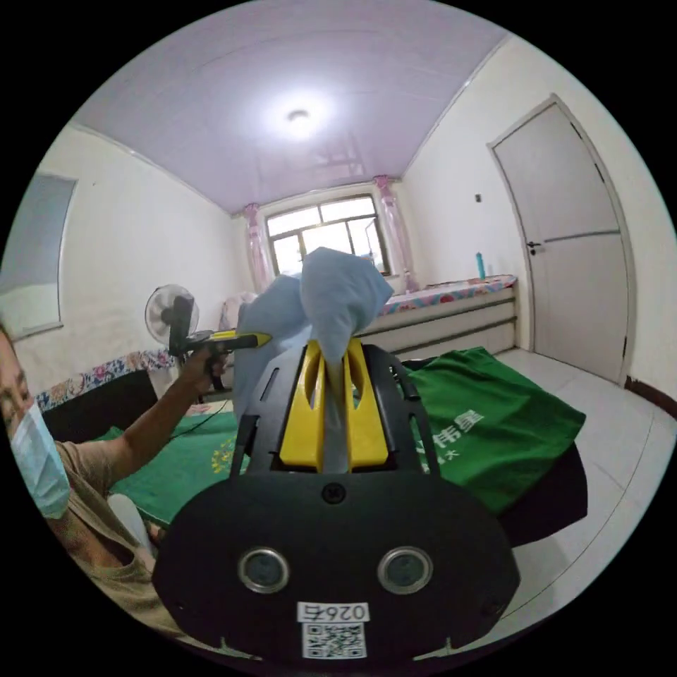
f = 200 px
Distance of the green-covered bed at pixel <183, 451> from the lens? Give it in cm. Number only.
76.1
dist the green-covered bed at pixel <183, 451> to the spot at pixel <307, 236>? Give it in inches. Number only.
156.1
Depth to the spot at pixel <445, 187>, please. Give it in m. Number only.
2.127
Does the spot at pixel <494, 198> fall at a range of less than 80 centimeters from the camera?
No.
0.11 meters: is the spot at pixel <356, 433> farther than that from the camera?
No.
